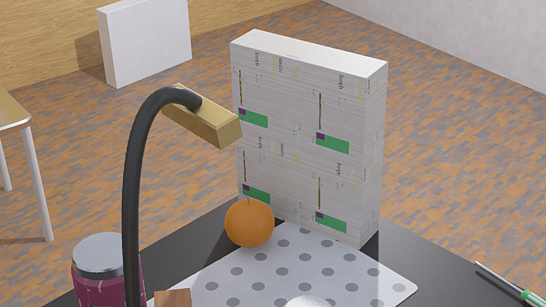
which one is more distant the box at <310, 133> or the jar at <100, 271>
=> the box
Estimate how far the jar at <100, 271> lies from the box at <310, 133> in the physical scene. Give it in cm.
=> 32.0 cm
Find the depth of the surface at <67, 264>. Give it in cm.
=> 247.0 cm
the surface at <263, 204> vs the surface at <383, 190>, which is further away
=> the surface at <383, 190>
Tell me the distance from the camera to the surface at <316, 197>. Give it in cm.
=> 103.7 cm
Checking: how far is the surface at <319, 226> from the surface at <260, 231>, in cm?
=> 9.3 cm
